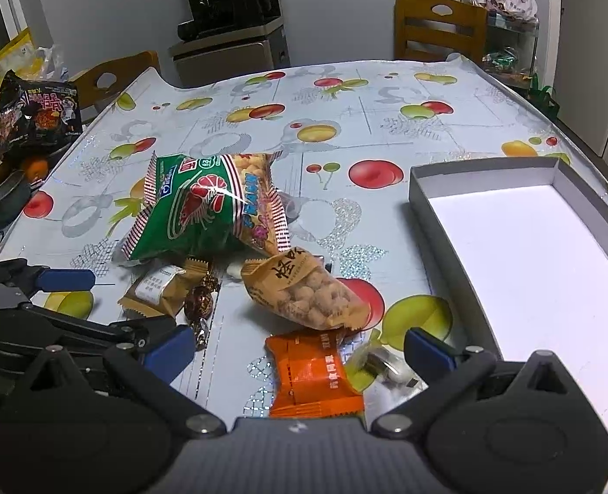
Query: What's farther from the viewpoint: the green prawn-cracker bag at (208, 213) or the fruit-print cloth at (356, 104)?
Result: The fruit-print cloth.
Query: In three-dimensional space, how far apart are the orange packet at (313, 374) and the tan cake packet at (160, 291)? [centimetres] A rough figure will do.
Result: 14 centimetres.
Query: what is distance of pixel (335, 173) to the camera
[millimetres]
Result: 353 millimetres.
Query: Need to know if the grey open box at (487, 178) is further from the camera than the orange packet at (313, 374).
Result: Yes.
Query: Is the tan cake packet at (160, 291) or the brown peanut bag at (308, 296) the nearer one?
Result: The brown peanut bag.
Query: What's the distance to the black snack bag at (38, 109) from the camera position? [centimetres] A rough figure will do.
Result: 45 centimetres.
